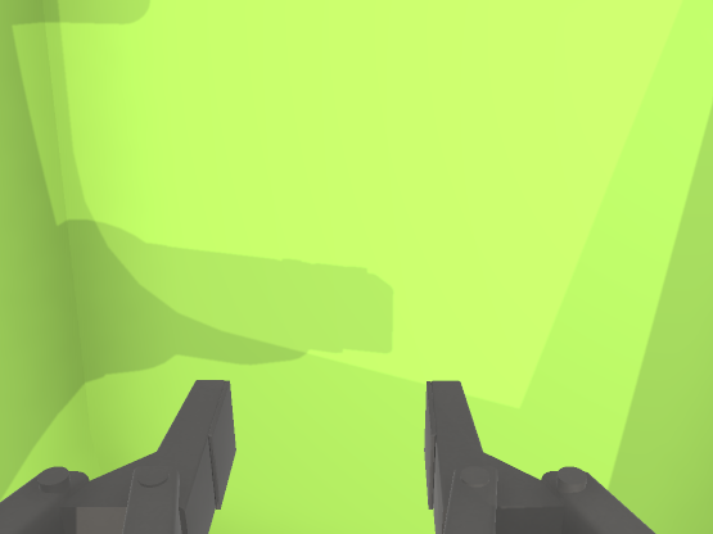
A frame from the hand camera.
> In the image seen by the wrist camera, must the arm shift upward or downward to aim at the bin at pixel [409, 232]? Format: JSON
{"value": "up"}
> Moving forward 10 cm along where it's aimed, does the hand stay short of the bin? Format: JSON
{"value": false}
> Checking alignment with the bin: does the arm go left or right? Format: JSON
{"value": "right"}
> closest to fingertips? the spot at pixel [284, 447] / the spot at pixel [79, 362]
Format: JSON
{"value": "spot at pixel [284, 447]"}
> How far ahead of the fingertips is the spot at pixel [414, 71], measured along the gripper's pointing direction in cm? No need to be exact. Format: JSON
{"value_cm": 6}
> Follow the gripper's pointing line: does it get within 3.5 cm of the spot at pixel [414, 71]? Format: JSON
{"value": false}
